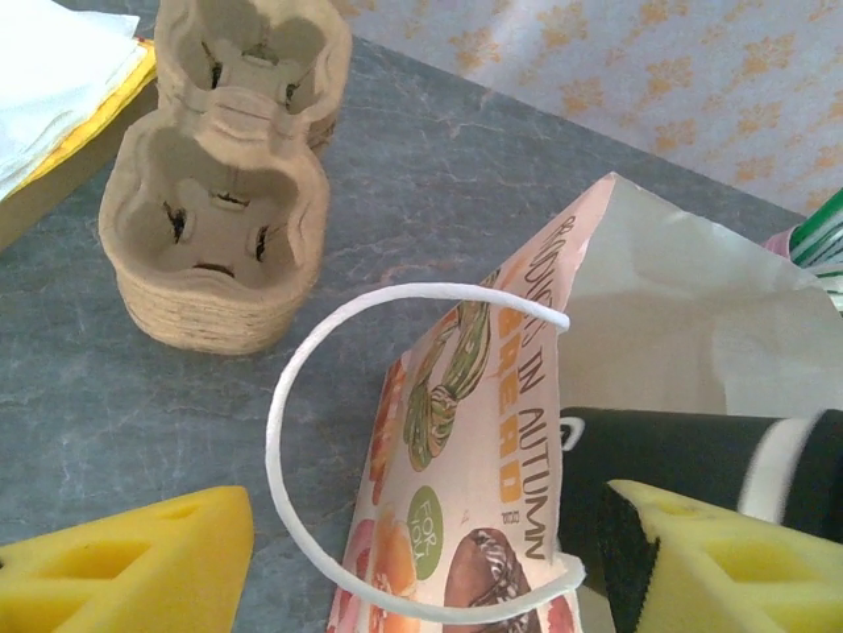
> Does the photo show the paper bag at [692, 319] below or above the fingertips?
The paper bag at [692, 319] appears above the fingertips in the photo.
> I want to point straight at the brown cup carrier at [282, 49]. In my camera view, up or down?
Should be up.
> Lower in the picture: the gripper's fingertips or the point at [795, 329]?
In the picture, the gripper's fingertips appear lower than the point at [795, 329].
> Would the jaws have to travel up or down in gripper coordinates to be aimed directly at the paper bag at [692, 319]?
To aim directly at the paper bag at [692, 319], the end effector must shift, in its own frame, down.
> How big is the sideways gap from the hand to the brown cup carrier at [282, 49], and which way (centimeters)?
My estimate is 9.2 centimetres left.
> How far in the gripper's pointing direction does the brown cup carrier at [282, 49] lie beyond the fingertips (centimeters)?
Looks like 30.8 centimetres.
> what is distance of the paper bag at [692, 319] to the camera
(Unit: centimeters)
The paper bag at [692, 319] sits about 26.0 centimetres away.
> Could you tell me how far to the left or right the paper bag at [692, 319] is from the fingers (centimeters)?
For the paper bag at [692, 319]: 13.6 centimetres right.
